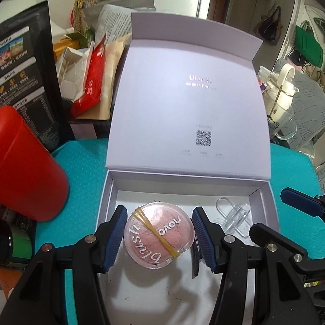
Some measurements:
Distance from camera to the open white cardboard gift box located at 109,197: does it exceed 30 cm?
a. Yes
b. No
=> b. No
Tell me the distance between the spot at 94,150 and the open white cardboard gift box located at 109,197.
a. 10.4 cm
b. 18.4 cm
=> a. 10.4 cm
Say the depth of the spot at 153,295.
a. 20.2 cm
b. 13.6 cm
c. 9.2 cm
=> b. 13.6 cm
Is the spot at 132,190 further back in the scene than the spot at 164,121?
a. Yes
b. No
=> a. Yes
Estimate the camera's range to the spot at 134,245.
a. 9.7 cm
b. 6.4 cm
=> a. 9.7 cm
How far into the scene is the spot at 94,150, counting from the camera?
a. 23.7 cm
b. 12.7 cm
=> a. 23.7 cm
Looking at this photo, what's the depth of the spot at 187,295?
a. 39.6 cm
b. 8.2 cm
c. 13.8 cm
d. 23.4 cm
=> c. 13.8 cm
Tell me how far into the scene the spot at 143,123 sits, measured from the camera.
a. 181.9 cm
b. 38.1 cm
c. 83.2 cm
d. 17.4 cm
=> d. 17.4 cm
